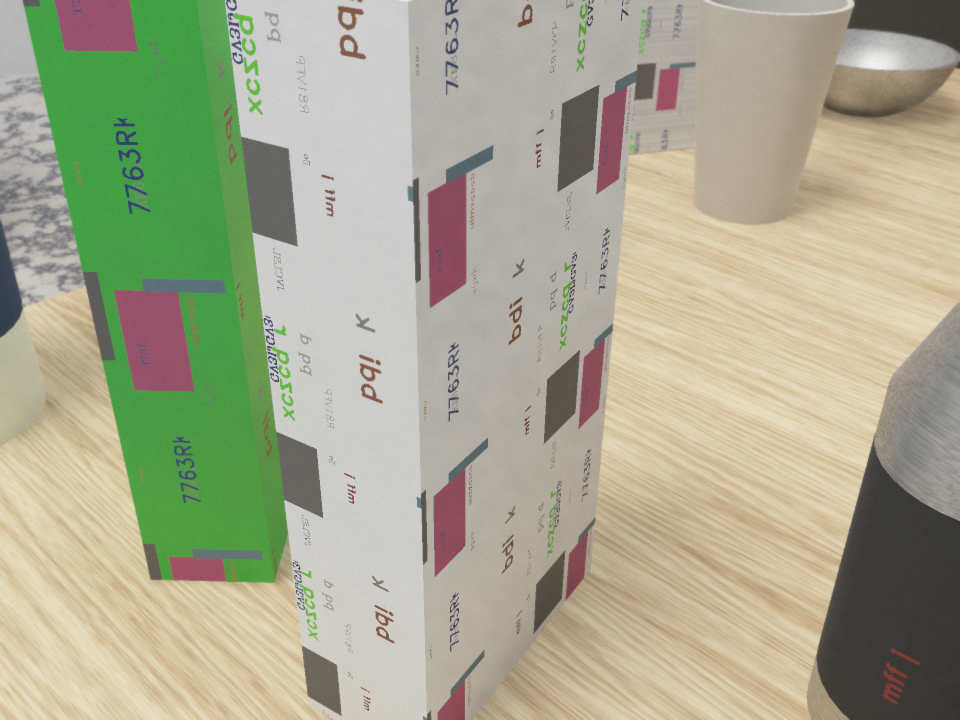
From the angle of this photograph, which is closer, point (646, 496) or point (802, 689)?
point (802, 689)

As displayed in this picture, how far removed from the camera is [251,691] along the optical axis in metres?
0.272

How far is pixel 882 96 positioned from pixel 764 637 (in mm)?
507

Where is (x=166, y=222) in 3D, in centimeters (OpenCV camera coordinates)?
(-7.7, -3.4, 24.4)

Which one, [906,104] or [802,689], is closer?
[802,689]

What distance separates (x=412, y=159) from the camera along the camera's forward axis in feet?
0.542

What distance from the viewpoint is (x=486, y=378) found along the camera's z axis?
0.212m

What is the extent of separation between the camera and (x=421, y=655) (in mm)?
227

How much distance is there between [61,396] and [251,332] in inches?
6.43

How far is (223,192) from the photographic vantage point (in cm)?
24.1

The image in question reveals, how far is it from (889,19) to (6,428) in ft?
2.574

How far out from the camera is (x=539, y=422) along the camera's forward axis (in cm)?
24.3

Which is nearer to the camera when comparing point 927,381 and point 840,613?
point 927,381

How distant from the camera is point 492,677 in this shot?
0.877 ft

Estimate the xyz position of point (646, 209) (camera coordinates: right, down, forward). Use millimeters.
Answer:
(95, -86, 564)

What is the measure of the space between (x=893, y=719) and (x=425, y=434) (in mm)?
137

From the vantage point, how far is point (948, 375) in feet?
0.666

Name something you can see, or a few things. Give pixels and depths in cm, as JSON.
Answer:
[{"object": "cup", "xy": [760, 101], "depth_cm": 50.5}]
